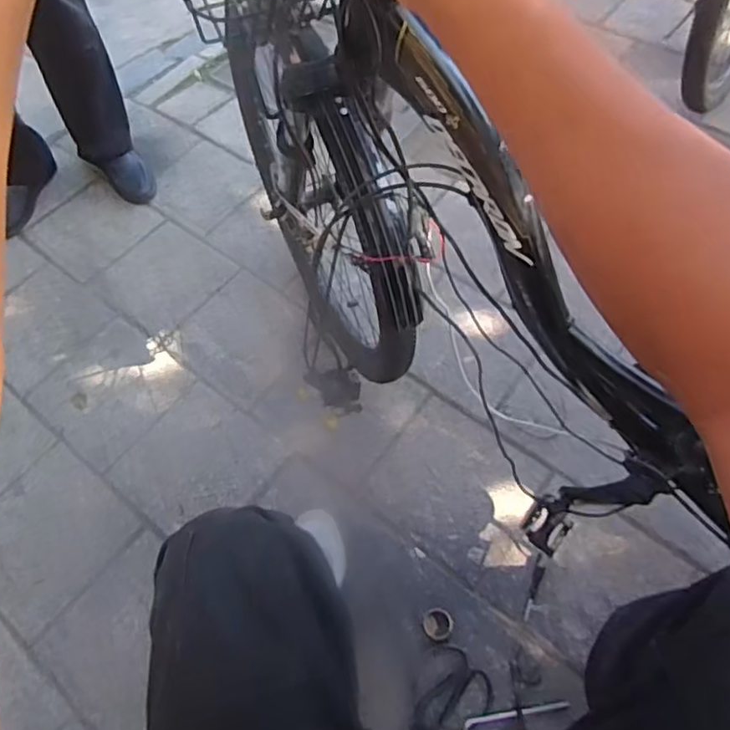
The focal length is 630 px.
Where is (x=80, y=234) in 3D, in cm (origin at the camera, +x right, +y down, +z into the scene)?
(-61.5, -28.1, 130.8)

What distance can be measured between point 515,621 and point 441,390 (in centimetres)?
38.2

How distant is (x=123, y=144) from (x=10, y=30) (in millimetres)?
1218

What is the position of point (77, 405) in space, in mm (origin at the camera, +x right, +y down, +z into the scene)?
(-521, 73, 1130)

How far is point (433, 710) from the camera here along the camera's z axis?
39.60 inches

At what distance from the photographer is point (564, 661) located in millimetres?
1041

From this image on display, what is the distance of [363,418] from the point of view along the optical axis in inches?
44.73

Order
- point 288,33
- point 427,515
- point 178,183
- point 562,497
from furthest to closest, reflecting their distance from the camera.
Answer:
point 178,183
point 427,515
point 562,497
point 288,33

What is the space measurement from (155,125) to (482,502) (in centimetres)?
113.4

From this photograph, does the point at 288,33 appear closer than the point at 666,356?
No

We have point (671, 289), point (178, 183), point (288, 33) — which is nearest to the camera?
point (671, 289)

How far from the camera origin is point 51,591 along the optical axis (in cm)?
102.3

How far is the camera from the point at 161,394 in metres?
1.153

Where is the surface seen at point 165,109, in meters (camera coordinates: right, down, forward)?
(-0.499, -0.641, 1.496)

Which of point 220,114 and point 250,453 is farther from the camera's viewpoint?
point 220,114

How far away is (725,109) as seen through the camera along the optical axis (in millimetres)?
1491

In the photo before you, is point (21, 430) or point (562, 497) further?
point (21, 430)

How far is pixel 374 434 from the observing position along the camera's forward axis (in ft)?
3.718

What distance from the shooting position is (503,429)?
118.4 centimetres

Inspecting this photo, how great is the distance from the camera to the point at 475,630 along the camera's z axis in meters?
1.054

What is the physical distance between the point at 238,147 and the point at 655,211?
1.297 metres

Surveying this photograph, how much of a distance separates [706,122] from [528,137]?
1.433 metres

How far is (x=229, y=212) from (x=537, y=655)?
98.4 centimetres
